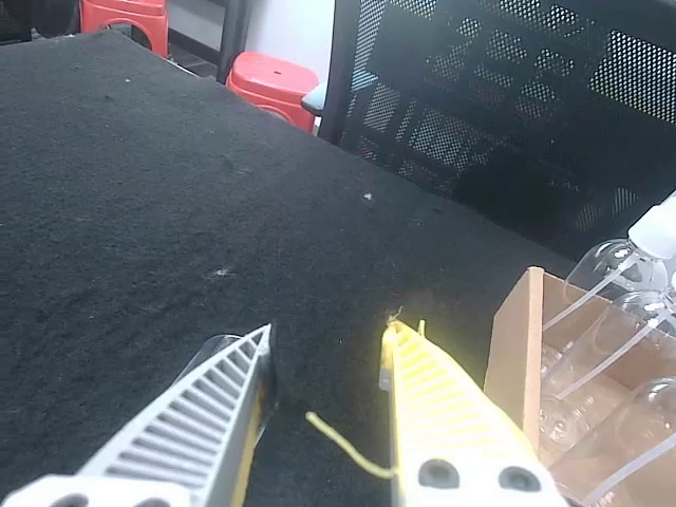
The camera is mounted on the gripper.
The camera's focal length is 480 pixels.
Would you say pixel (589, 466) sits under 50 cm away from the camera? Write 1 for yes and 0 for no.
1
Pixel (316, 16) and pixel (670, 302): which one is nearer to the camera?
Pixel (670, 302).
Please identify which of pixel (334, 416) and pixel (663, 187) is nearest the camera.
Pixel (334, 416).
